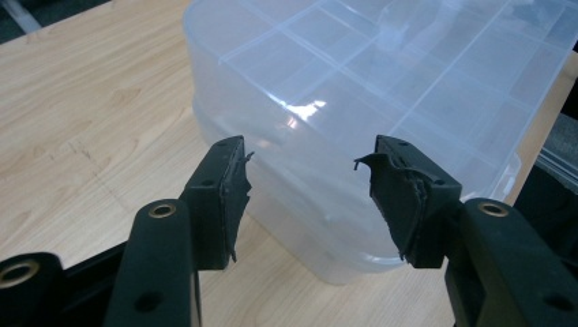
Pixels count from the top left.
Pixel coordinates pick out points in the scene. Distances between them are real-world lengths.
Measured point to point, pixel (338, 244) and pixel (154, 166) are 22.2 centimetres apart.
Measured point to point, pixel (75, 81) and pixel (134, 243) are 39.5 centimetres apart.
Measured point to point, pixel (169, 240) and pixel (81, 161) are 31.3 centimetres apart.
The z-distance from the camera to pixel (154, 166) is 31.2 centimetres.
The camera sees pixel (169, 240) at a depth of 6.4 centimetres.
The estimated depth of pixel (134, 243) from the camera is 6.3 centimetres.
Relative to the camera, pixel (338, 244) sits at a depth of 18.1 centimetres.
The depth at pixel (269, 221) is 28.5 centimetres.
